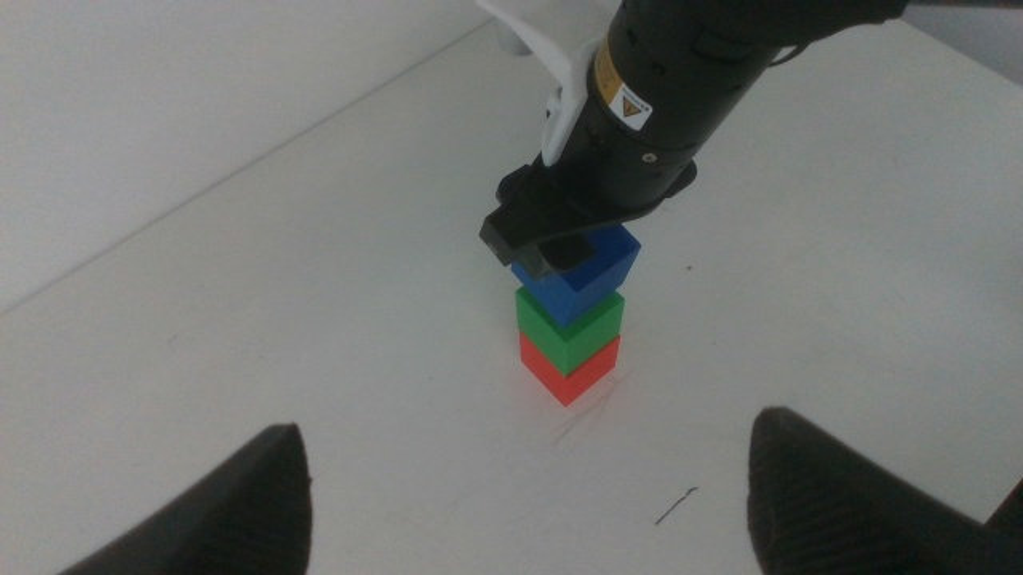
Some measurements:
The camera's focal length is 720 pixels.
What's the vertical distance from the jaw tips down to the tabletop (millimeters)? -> 375 millimetres
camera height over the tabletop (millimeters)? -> 490 millimetres
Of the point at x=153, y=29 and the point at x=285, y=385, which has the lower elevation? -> The point at x=285, y=385
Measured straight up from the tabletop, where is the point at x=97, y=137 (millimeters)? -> 115 millimetres
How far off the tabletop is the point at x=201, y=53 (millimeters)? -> 137 millimetres
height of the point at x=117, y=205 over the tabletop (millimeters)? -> 49 millimetres
